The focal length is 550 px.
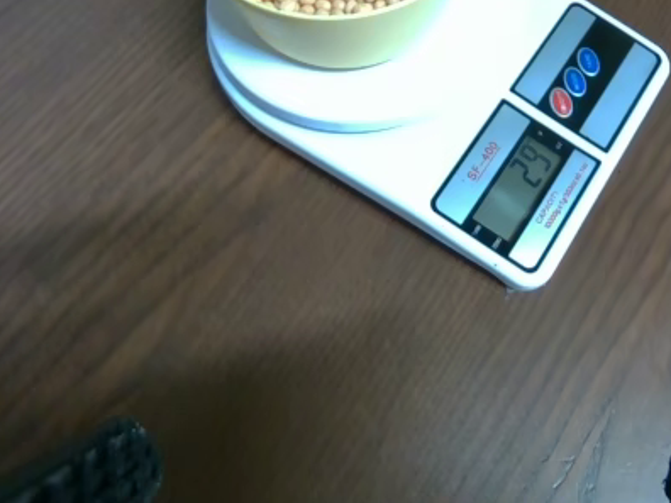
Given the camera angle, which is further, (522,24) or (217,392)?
(522,24)

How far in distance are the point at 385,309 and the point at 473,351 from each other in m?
0.043

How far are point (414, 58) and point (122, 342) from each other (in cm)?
18.1

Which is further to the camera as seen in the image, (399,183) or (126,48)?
(126,48)

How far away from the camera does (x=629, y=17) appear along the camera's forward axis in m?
0.288

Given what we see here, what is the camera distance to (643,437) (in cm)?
21.2

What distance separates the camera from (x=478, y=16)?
0.262 m

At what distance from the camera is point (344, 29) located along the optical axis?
21.1 cm

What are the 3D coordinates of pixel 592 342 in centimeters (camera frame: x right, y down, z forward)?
(11.3, 4.0, 22.8)

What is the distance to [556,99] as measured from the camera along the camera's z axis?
25.3 cm

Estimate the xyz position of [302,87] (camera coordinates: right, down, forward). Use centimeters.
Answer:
(-1.4, -7.3, 25.1)

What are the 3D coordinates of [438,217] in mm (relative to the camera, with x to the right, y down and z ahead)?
(45, -15, 237)

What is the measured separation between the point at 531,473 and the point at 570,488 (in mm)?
17

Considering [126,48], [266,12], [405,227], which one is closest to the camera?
[266,12]

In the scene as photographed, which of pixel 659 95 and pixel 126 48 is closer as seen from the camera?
pixel 659 95

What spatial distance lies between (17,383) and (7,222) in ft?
0.258

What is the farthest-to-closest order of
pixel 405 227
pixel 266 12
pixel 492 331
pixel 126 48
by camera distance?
1. pixel 126 48
2. pixel 405 227
3. pixel 492 331
4. pixel 266 12

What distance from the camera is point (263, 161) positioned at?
28.1cm

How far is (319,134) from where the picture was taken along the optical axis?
256 mm

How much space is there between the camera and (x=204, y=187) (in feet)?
0.919

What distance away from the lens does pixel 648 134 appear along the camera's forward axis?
26.1 cm

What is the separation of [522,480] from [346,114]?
6.77 inches
